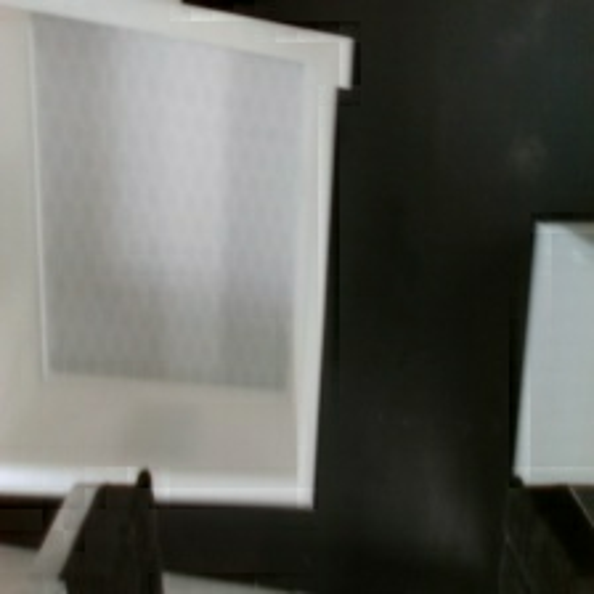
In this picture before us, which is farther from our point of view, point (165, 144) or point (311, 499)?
point (311, 499)

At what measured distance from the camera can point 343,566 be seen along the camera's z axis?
19.3cm

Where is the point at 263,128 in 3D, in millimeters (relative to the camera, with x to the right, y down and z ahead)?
(-14, -35, 159)

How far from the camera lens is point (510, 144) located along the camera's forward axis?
16.9cm

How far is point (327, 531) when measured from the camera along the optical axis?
0.19 meters

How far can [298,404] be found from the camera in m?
0.18

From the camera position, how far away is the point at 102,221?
0.16 metres

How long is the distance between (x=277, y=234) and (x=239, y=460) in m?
0.06

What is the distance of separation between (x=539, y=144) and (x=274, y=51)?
10.9cm

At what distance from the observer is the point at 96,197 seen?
157 mm

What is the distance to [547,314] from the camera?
18.4cm

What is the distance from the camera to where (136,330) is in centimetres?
16.6

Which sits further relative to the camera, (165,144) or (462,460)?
(462,460)

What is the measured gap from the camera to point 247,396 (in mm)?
175

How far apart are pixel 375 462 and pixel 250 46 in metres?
0.11

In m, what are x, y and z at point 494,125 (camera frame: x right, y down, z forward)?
(0.077, -0.037, 0.168)

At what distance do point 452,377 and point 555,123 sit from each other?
0.234 ft

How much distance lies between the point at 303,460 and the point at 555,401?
11.6cm

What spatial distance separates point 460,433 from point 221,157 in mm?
123

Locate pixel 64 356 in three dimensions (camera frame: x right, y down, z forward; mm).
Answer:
(-93, 14, 165)
